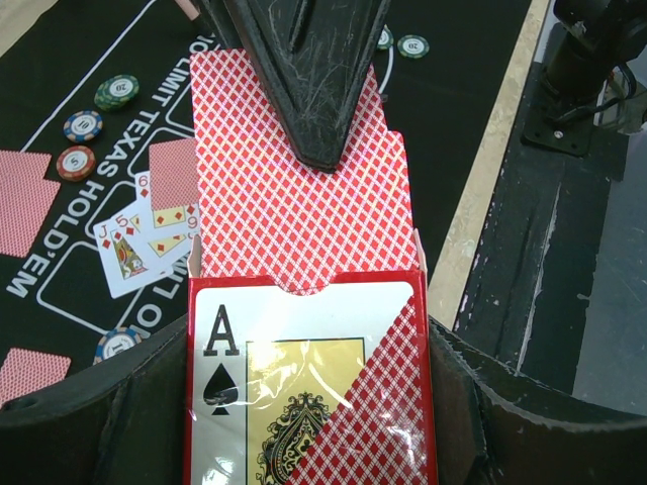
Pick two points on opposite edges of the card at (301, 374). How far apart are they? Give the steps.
Actual size ~ 4.0 cm
Edges: (301, 296), (301, 458)
Apparent size = 458 - 296 = 162 px
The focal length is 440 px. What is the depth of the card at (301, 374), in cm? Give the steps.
Depth = focal length * actual size / apparent size = 440 * 4.0 / 162 = 10.9 cm
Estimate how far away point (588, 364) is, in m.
0.384
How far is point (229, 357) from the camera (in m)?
0.111
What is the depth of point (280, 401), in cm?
10.8
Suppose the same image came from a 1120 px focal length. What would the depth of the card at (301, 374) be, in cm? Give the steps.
Depth = focal length * actual size / apparent size = 1120 * 4.0 / 162 = 27.7 cm
